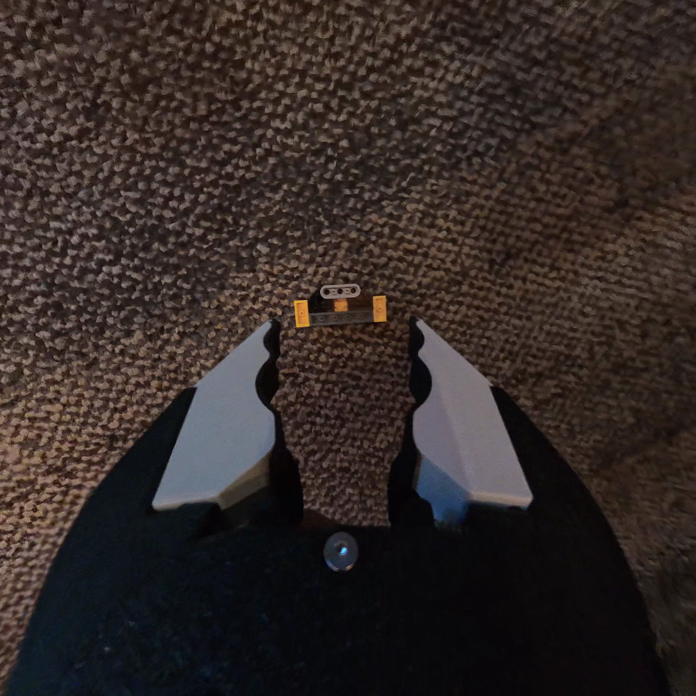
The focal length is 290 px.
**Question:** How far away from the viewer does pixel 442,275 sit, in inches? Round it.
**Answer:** 7 in

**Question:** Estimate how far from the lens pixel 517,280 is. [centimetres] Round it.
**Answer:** 19 cm

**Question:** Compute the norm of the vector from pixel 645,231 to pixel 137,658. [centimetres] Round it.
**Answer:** 30 cm

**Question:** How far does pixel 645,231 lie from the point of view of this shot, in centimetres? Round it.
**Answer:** 19 cm

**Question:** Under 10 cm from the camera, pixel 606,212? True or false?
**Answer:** false

